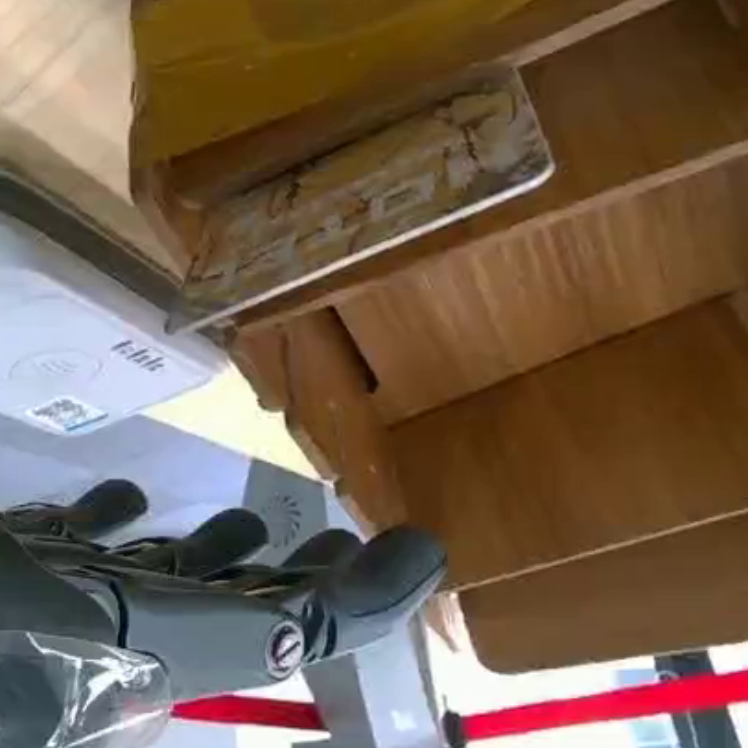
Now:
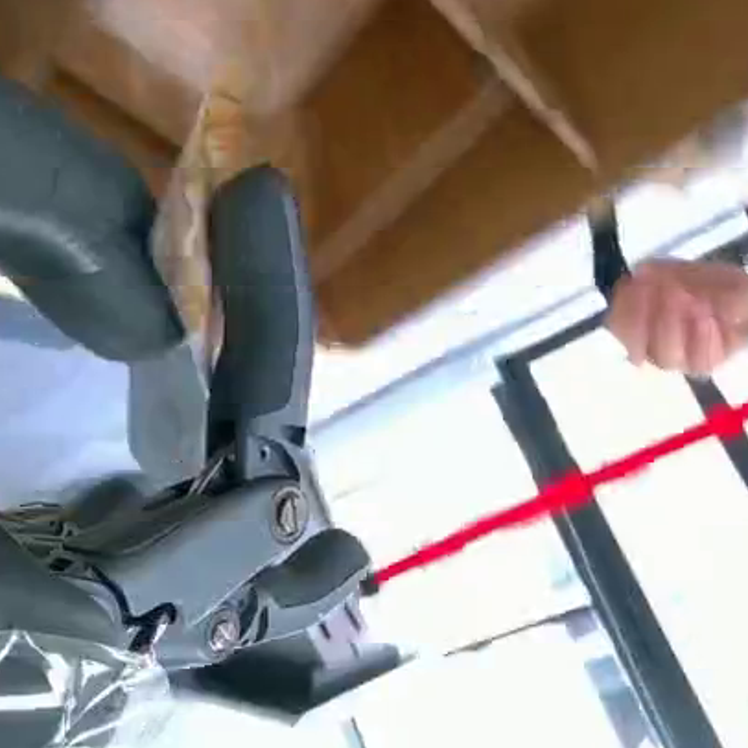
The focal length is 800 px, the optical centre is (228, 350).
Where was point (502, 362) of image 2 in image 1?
hidden
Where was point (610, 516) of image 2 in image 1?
[734, 713]
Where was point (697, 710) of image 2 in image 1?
out of view
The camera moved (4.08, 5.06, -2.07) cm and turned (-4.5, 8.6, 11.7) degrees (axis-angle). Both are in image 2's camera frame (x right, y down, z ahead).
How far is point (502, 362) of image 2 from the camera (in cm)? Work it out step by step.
In image 1: hidden, so can't triangulate
Depth by eye ≈ 370.1 cm
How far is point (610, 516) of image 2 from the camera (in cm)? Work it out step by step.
In image 1: (734, 713)
Lens distortion: too large to triangulate
Depth by eye ≈ 325.3 cm
